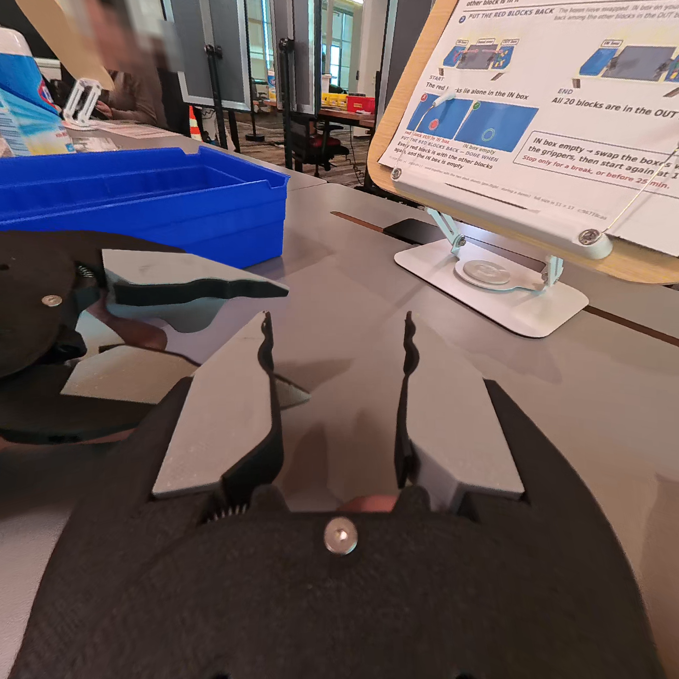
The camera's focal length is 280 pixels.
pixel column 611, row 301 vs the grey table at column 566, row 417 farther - Pixel column 611, row 301.
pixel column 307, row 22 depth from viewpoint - 76.2 centimetres.
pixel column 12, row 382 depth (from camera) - 9.8 centimetres.
